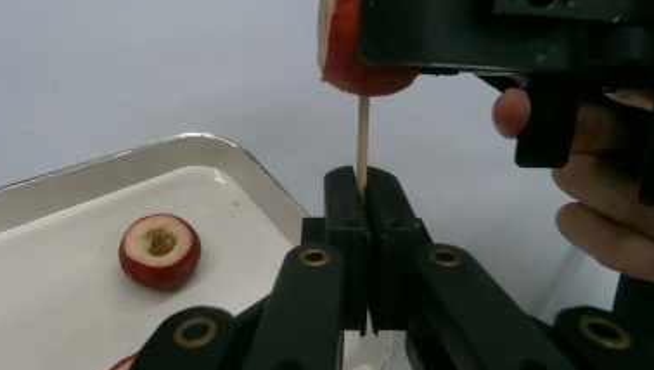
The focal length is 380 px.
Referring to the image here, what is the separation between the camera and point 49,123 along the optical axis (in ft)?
0.655

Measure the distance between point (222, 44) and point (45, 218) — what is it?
7.96 inches

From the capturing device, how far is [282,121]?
263 mm

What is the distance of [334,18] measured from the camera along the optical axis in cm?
7.8

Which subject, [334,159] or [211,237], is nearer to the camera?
[211,237]

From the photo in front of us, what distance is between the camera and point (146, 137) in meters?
0.214

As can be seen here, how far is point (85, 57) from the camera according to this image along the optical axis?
246 mm

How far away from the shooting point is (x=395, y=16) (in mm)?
66

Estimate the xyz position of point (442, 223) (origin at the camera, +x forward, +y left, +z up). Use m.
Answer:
(0.242, -0.073, -0.025)

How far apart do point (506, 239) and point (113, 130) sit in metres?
0.252

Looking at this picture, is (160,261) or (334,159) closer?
(160,261)

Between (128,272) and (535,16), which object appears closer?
(535,16)

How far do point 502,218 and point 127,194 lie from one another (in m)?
0.235

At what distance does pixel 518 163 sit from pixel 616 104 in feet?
0.129

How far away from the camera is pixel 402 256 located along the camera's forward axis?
73 mm

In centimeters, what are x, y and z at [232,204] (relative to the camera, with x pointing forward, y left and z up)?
(19.8, 5.0, -1.0)

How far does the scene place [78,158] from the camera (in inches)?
7.52

